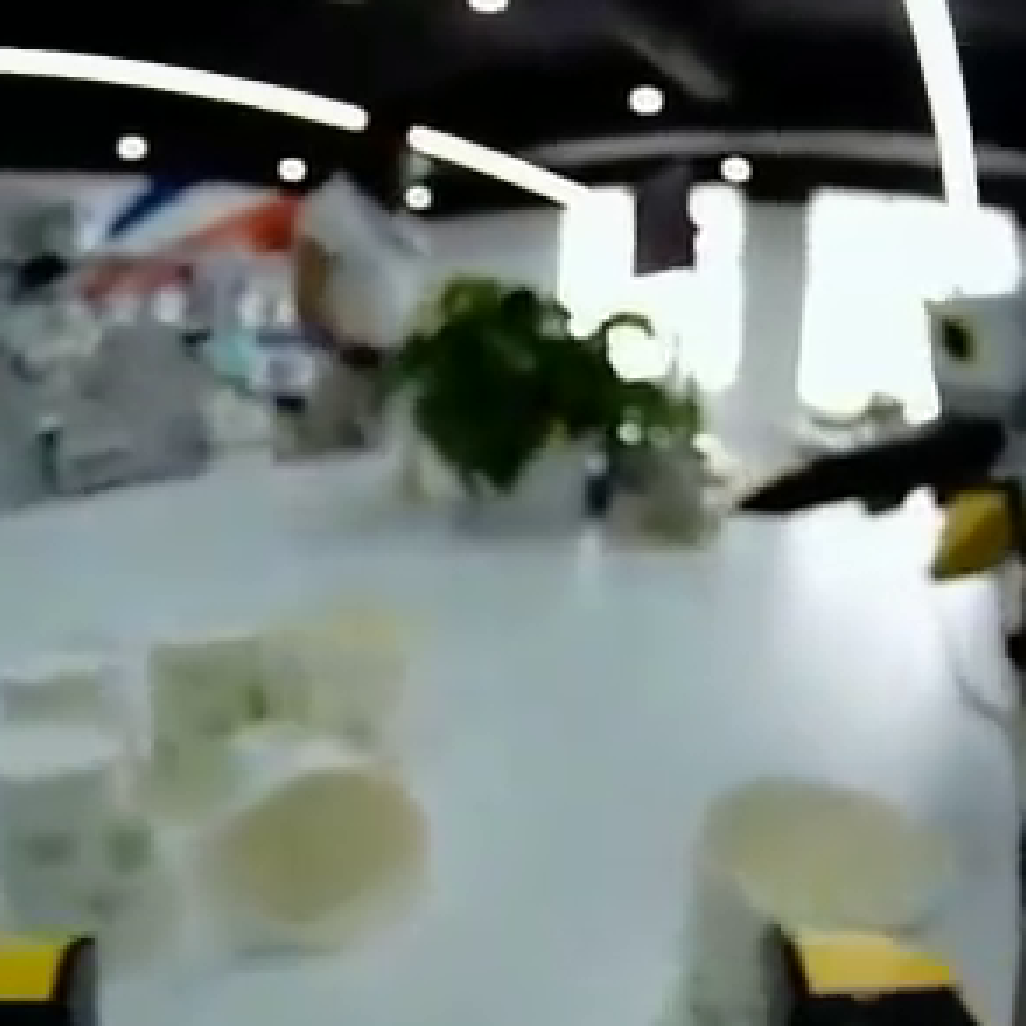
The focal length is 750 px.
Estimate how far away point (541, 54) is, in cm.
328.0
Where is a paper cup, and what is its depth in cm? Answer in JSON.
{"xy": [313, 849], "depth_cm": 25.8}
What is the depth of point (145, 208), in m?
4.62
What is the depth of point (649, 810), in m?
0.35
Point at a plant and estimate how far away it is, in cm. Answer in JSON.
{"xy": [509, 383], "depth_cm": 80.4}
